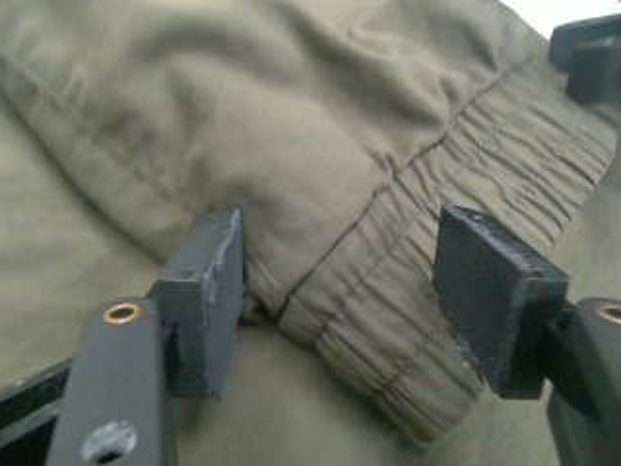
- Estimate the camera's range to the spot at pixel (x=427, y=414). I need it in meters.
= 0.094
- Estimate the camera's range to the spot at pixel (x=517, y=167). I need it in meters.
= 0.159
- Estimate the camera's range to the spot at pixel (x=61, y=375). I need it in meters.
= 0.062
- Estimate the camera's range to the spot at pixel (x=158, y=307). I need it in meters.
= 0.068
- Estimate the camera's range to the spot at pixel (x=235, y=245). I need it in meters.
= 0.090
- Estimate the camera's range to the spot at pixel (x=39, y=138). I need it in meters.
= 0.111
